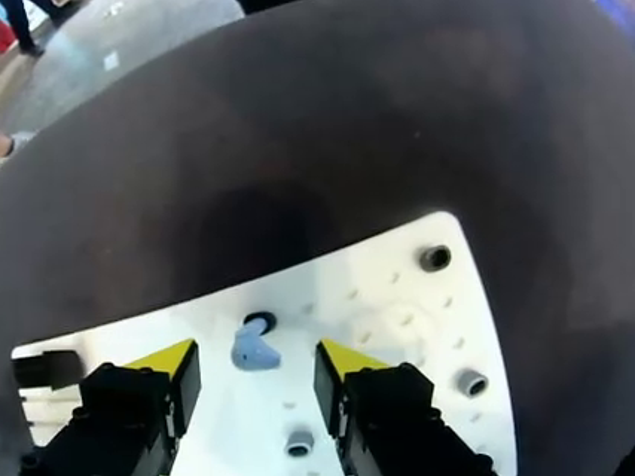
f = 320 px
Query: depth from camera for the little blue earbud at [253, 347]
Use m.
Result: 0.100 metres
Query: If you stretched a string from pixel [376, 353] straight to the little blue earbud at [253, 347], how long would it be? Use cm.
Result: 5.3 centimetres
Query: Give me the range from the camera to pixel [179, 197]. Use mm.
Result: 155 millimetres
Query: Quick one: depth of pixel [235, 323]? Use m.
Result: 0.132 metres
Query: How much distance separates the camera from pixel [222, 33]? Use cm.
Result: 18.4 centimetres
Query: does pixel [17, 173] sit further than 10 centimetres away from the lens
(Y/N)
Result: Y
